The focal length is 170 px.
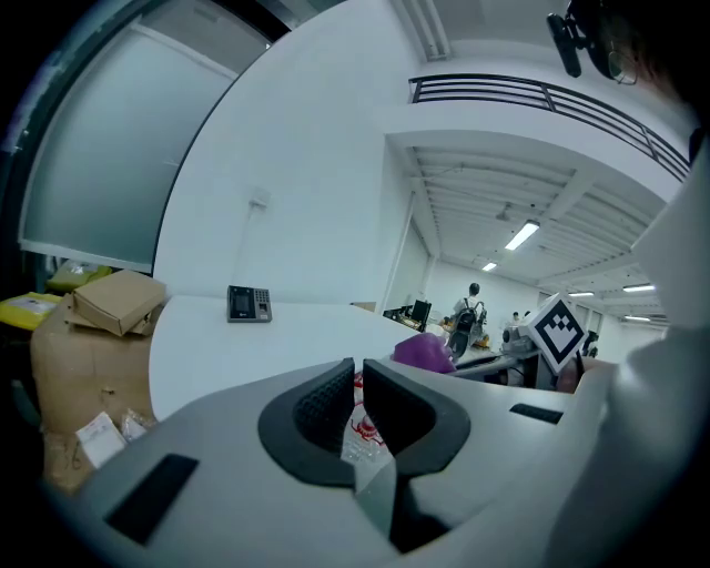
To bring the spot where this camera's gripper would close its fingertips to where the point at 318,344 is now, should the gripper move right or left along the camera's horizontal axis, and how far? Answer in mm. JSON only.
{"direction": "left", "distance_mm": 134}

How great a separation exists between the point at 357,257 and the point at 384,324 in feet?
2.452

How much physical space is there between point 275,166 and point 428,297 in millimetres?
4838

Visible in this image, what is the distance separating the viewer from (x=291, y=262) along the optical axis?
0.957 m

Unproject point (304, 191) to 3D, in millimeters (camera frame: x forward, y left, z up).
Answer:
(885, 300, 537)

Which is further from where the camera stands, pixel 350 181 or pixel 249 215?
pixel 350 181

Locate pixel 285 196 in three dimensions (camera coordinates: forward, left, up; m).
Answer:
(0.801, 0.377, 0.463)

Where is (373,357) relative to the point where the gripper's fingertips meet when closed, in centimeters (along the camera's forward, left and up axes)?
(42.8, -5.1, -20.1)

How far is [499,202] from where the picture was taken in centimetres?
195.9

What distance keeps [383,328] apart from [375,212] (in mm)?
1179

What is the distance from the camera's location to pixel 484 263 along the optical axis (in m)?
4.044

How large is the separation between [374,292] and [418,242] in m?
2.482

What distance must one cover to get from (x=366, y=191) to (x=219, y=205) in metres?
1.168

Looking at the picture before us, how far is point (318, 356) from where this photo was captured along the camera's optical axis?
465 millimetres

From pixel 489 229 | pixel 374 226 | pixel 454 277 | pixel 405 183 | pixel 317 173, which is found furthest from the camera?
pixel 454 277

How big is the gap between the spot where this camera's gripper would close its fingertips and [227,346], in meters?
0.438

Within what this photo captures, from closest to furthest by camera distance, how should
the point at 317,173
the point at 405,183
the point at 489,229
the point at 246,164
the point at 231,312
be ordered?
the point at 231,312, the point at 246,164, the point at 317,173, the point at 405,183, the point at 489,229

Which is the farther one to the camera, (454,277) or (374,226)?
(454,277)

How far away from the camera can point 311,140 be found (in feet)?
2.581

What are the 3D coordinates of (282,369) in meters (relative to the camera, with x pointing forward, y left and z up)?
(0.358, 0.177, -0.210)

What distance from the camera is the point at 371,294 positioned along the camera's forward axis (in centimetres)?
202.1

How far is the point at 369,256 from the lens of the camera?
1.737 metres

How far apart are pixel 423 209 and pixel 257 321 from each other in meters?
3.273

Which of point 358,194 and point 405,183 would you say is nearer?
point 358,194

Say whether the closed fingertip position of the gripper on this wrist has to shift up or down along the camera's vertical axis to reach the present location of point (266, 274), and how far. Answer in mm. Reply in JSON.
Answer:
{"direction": "up", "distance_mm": 99}

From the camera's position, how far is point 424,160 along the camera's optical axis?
72.30 inches

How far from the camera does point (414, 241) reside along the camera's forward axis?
141.59 inches
